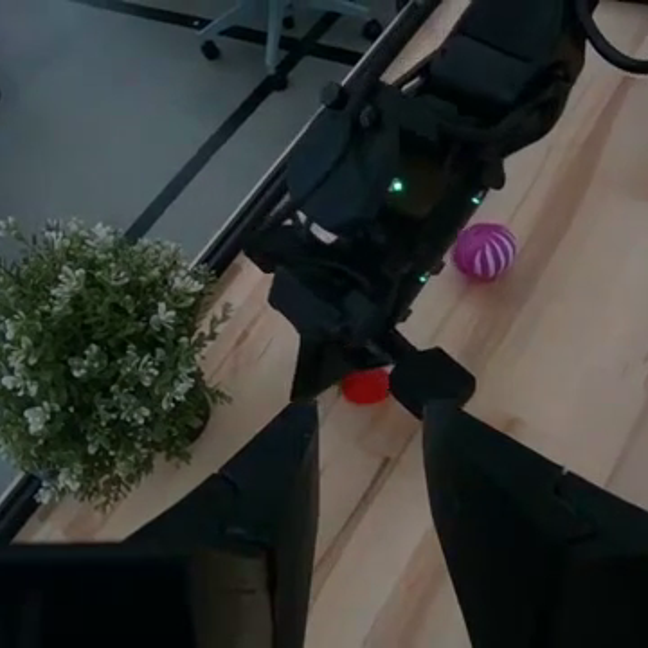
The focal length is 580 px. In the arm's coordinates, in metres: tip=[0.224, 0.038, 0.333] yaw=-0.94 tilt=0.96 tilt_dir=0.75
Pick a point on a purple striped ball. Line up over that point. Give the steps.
Purple striped ball: at (486, 243)
Going straight down, the gripper lands at: (423, 642)
Gap right in the image: about 0.084 m
Gap up in the image: about 0.284 m
Image right, in the arm's axes = (cos(yaw), sin(yaw)) = (cos(-0.94), sin(-0.94)) = (0.590, -0.808)
Image up, in the arm's axes = (-sin(yaw), cos(yaw)) = (0.808, 0.590)
Move = gap right * image right + gap up * image up = 0.084 * (0.590, -0.808) + 0.284 * (0.808, 0.590) = (0.279, 0.100) m
Target = tip + move = (0.224, 0.038) + (0.279, 0.100) = (0.503, 0.138) m
Distance to move = sqrt(0.279^2 + 0.100^2) = 0.296 m
Lined up already (within 0.02 m)? 0.296 >= 0.02, so no
